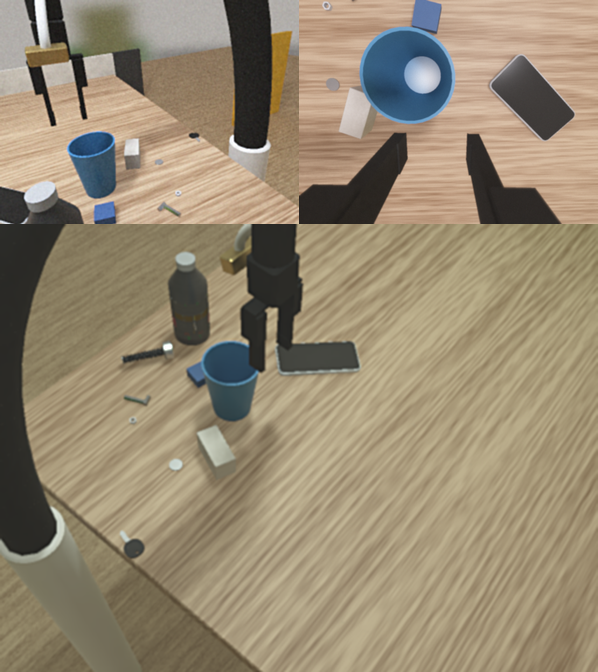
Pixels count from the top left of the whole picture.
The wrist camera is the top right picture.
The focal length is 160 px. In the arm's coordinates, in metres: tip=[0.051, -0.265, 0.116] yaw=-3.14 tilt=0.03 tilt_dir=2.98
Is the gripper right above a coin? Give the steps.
Coin: pixel (332, 84)
Going straight down, the gripper lands at: (440, 108)
Gap right in the picture ≈ -0.168 m
Gap up in the picture ≈ 0.037 m
Picture right, in the arm's axes = (cos(yaw), sin(yaw)) = (cos(-3.14), sin(-3.14)) = (-1.000, -0.002)
Picture up, in the arm's axes = (-sin(yaw), cos(yaw)) = (0.002, -1.000)
Move = gap right · picture right + gap up · picture up = -0.168 · (-1.000, -0.002) + 0.037 · (0.002, -1.000) = (0.168, -0.037) m
New position = tip + move = (0.051, -0.265) + (0.168, -0.037) = (0.219, -0.302) m
Length of the move = √(0.168² + (-0.037)²) = 0.172 m
Lined up (within 0.02 m)? 0.172 ≥ 0.02, so no
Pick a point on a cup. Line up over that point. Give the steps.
Cup: pixel (407, 75)
Going straight down, the gripper lands at: (440, 108)
Gap right in the picture ≈ -0.051 m
Gap up in the picture ≈ 0.053 m
Picture right, in the arm's axes = (cos(yaw), sin(yaw)) = (cos(-3.14), sin(-3.14)) = (-1.000, -0.002)
Picture up, in the arm's axes = (-sin(yaw), cos(yaw)) = (0.002, -1.000)
Move = gap right · picture right + gap up · picture up = -0.051 · (-1.000, -0.002) + 0.053 · (0.002, -1.000) = (0.051, -0.053) m
New position = tip + move = (0.051, -0.265) + (0.051, -0.053) = (0.102, -0.318) m
Length of the move = √(0.051² + (-0.053)²) = 0.074 m
Lined up to begin with (within 0.02 m)? 0.074 ≥ 0.02, so no
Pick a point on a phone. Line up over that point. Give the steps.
Phone: pixel (531, 97)
Going straight down, the gripper lands at: (440, 108)
Gap right in the picture ≈ 0.146 m
Gap up in the picture ≈ 0.021 m
Picture right, in the arm's axes = (cos(yaw), sin(yaw)) = (cos(-3.14), sin(-3.14)) = (-1.000, -0.002)
Picture up, in the arm's axes = (-sin(yaw), cos(yaw)) = (0.002, -1.000)
Move = gap right · picture right + gap up · picture up = 0.146 · (-1.000, -0.002) + 0.021 · (0.002, -1.000) = (-0.146, -0.021) m
New position = tip + move = (0.051, -0.265) + (-0.146, -0.021) = (-0.095, -0.286) m
Length of the move = √((-0.146)² + (-0.021)²) = 0.148 m
Lined up to begin with (within 0.02 m)? 0.148 ≥ 0.02, so no
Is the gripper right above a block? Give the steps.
Block: pixel (357, 114)
Going straight down, the gripper lands at: (440, 108)
Gap right in the picture ≈ -0.115 m
Gap up in the picture ≈ -0.001 m
Picture right, in the arm's axes = (cos(yaw), sin(yaw)) = (cos(-3.14), sin(-3.14)) = (-1.000, -0.002)
Picture up, in the arm's axes = (-sin(yaw), cos(yaw)) = (0.002, -1.000)
Move = gap right · picture right + gap up · picture up = -0.115 · (-1.000, -0.002) + (-0.001) · (0.002, -1.000) = (0.115, 0.001) m
New position = tip + move = (0.051, -0.265) + (0.115, 0.001) = (0.166, -0.264) m
Length of the move = √(0.115² + 0.001²) = 0.115 m
Lined up (within 0.02 m)? 0.115 ≥ 0.02, so no
